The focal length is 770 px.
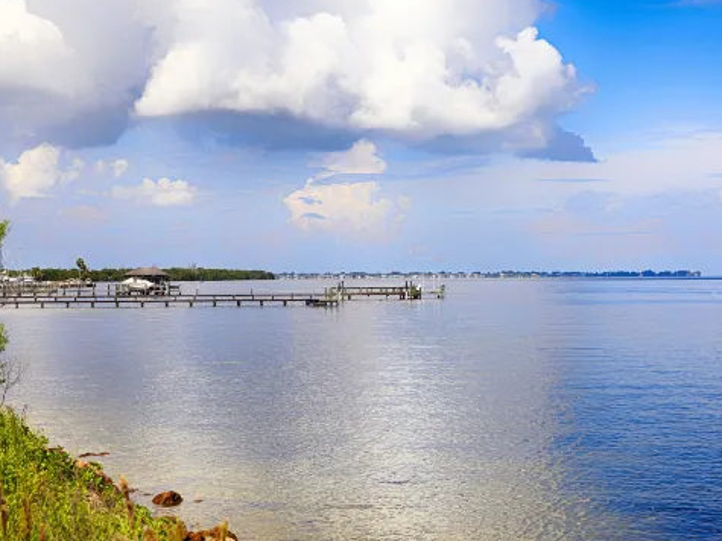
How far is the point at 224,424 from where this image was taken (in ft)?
116

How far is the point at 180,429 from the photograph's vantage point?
34.3 meters

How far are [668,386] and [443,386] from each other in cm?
1353

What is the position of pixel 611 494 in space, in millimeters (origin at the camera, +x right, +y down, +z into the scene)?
(7906, 7069, 24025)

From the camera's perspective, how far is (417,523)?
21481 millimetres

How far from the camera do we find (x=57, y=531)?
10885mm

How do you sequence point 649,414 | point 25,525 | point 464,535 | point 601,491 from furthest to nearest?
point 649,414 → point 601,491 → point 464,535 → point 25,525

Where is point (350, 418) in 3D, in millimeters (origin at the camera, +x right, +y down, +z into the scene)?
(-515, 7238, 37458)

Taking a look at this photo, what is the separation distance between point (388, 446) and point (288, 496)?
816cm

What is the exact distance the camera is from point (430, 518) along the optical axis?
2191 centimetres

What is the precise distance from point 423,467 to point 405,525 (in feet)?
22.1

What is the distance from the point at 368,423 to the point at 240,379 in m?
16.7

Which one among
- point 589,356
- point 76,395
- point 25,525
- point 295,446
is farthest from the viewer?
point 589,356

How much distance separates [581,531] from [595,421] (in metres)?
15.8

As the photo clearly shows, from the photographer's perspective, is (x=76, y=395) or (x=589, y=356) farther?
(x=589, y=356)

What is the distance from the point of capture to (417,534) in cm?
2054

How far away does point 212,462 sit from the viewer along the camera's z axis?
28281 mm

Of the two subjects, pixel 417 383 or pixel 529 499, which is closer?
pixel 529 499

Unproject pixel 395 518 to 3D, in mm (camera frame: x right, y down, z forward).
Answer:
(1000, 7098, 21867)

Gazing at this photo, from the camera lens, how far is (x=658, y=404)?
130ft

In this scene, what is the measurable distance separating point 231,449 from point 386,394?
1578cm

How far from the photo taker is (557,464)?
28.1 meters

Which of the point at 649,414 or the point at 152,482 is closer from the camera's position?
the point at 152,482
